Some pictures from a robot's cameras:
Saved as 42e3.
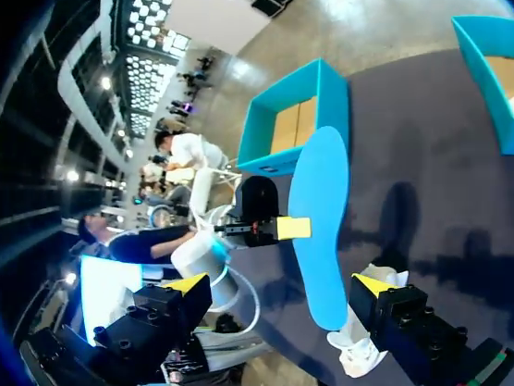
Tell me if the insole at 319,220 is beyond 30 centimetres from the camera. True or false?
False
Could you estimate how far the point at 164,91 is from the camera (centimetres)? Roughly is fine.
613
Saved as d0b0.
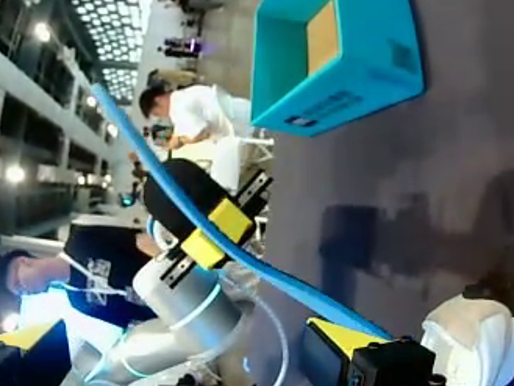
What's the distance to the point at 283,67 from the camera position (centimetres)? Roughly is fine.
72
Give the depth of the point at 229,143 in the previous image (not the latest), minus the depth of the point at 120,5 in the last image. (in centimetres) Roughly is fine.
-293
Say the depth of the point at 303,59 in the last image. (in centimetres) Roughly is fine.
74
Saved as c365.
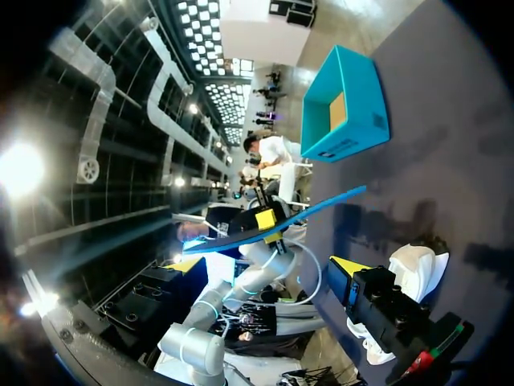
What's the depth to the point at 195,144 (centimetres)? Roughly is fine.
675
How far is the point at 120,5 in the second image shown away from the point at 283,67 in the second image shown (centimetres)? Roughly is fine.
758
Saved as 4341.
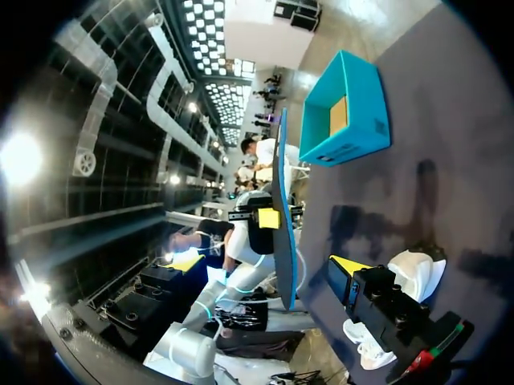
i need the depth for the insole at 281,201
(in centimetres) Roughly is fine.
19
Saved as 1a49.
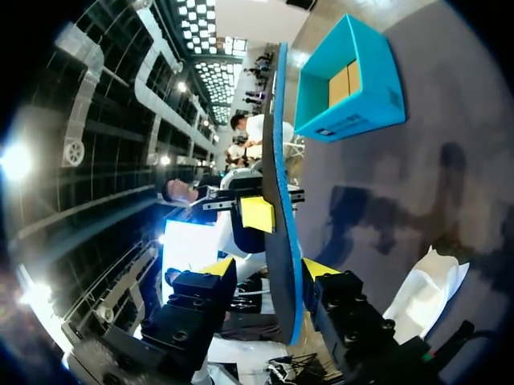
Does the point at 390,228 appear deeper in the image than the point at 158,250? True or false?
False
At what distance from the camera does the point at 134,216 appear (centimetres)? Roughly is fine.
446
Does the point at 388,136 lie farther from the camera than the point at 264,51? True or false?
False
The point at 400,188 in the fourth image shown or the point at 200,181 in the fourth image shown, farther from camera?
point at 200,181 in the fourth image shown
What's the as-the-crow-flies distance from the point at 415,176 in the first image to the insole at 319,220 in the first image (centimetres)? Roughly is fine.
30
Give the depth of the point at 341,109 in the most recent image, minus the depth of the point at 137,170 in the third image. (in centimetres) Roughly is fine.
-365
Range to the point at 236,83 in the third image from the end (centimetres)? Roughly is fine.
622
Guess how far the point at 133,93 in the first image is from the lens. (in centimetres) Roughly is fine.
566
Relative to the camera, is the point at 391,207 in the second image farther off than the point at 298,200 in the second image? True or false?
False
